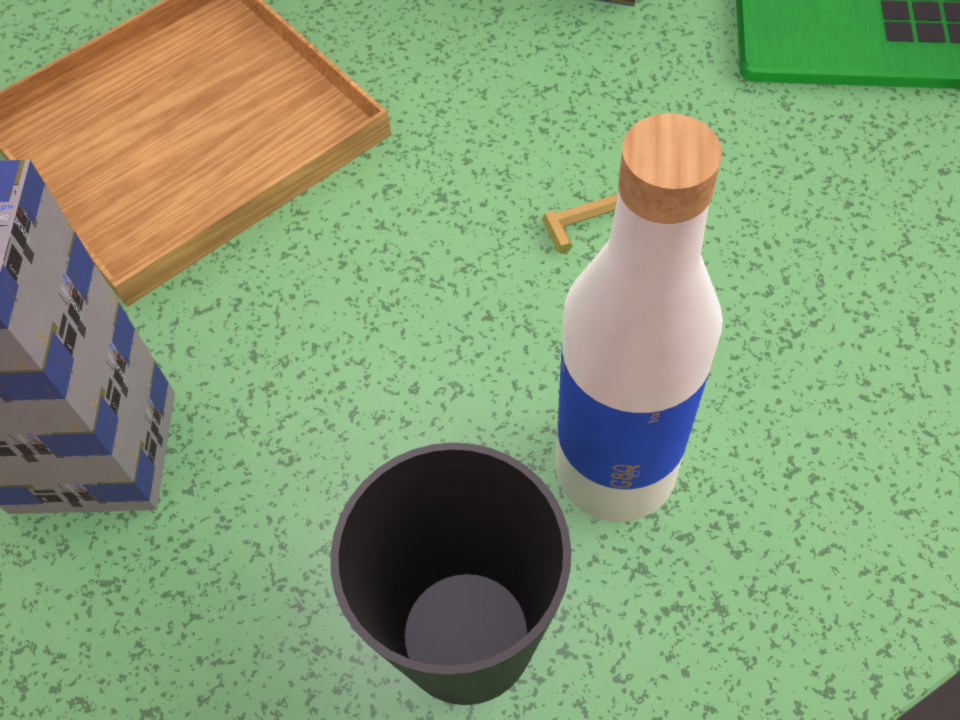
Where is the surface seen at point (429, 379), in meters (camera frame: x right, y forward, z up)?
(-0.026, 0.543, -0.010)

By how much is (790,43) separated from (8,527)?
522mm

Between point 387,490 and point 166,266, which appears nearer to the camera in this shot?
point 387,490

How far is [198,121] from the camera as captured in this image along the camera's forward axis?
63.7cm

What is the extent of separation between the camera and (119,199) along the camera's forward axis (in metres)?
0.609

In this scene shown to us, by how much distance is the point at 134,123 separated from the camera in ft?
2.095

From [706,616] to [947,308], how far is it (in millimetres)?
219

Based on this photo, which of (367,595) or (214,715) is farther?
(214,715)

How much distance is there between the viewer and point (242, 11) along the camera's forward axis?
26.97 inches

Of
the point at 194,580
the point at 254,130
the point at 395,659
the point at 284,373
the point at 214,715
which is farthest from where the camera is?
the point at 254,130

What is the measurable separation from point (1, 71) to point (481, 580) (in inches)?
18.26

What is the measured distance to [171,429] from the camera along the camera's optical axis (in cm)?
53.4

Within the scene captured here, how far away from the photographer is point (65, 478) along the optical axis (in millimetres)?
477

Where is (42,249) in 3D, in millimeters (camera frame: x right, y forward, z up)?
(-166, 394, 42)

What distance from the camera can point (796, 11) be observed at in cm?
65.2

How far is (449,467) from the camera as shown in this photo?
40.8cm

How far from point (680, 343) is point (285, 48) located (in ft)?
1.329
